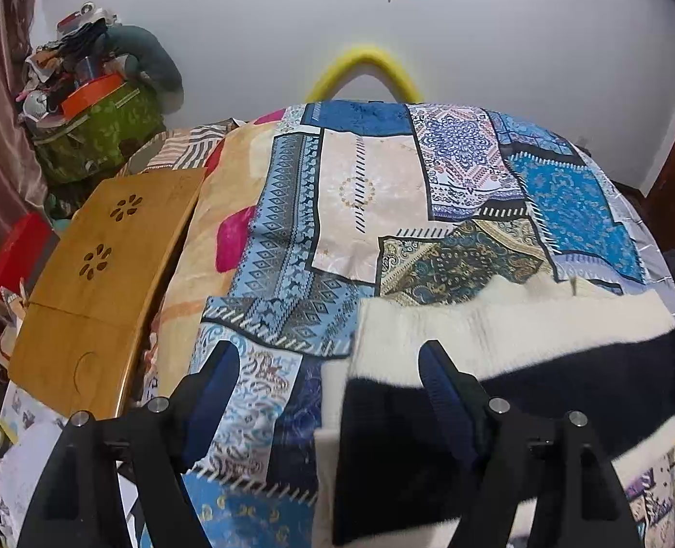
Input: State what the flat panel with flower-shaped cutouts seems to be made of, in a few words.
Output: Varnished wood
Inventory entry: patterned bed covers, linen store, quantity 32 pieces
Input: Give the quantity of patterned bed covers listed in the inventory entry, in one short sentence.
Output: The entry lists 32 pieces.
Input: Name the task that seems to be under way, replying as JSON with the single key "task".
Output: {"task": "folding or handling a garment on a bed"}
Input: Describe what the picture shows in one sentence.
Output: Two black grippers reach over a bed with a patchwork-patterned cover, where a cream and black knit garment lies, with a wooden lap table and a pile of belongings to the left.
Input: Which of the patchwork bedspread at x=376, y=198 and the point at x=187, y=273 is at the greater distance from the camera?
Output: The patchwork bedspread at x=376, y=198, by depth.
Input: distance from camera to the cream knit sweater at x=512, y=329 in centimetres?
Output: The depth is 21.5 cm.
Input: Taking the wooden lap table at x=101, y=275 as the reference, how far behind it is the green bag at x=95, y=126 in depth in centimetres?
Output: 37.1 cm farther.
